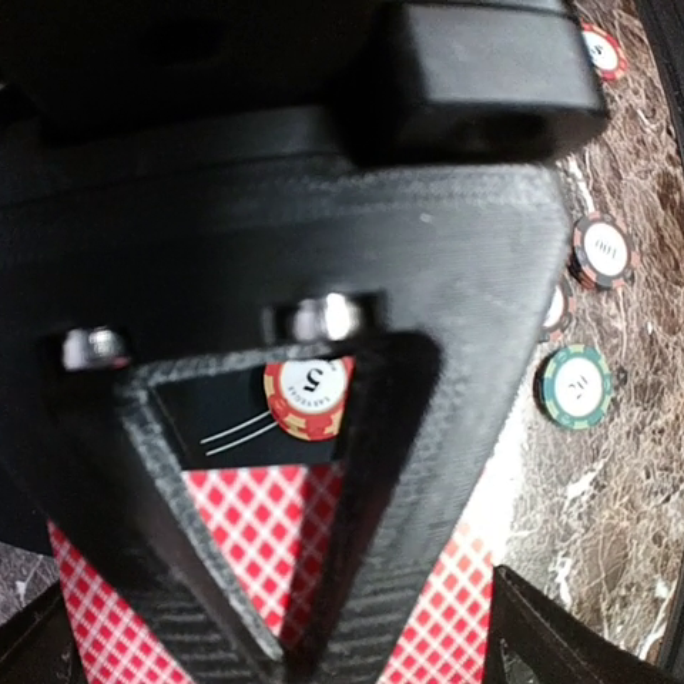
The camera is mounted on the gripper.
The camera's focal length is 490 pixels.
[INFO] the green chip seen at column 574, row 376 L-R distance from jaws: 5.3 inches right
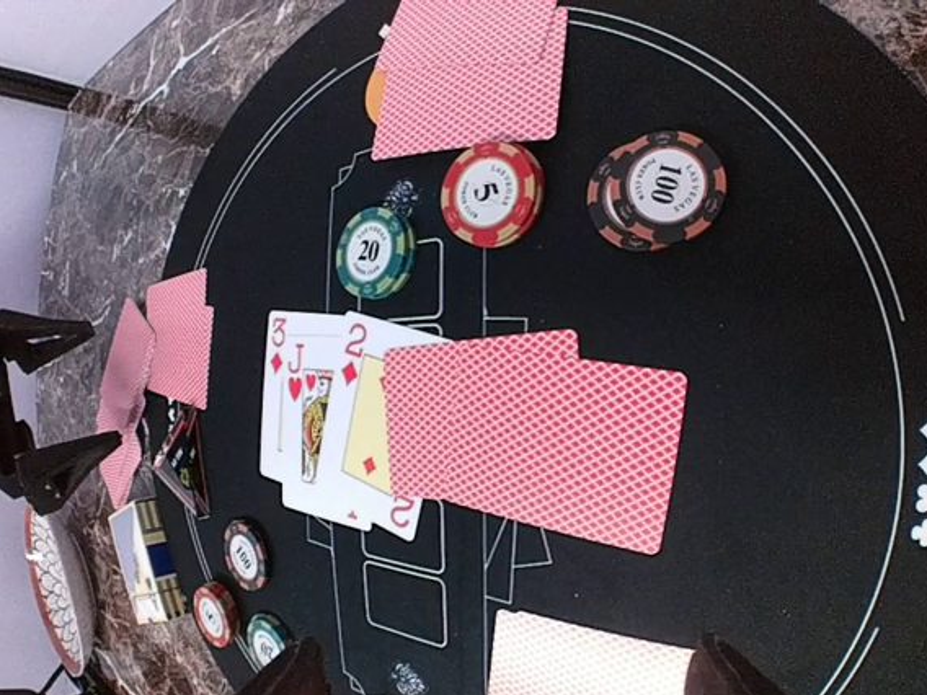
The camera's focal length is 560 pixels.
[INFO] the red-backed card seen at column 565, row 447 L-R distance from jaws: 0.8 inches right
